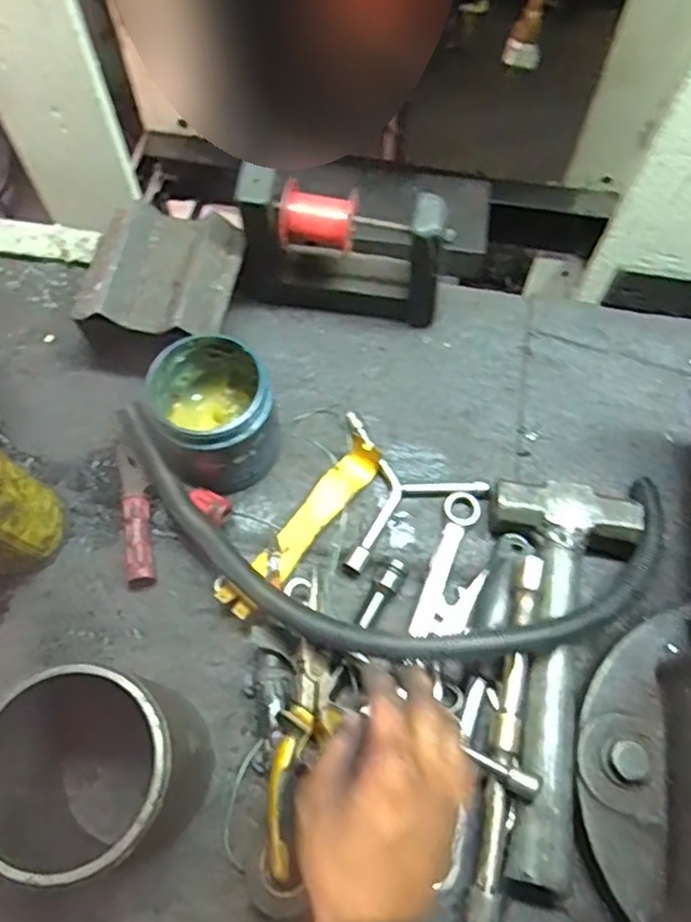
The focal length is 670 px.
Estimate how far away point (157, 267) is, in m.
0.541
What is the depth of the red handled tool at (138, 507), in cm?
53.7
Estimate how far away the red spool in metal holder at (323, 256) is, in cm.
56.9
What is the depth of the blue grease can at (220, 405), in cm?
52.9
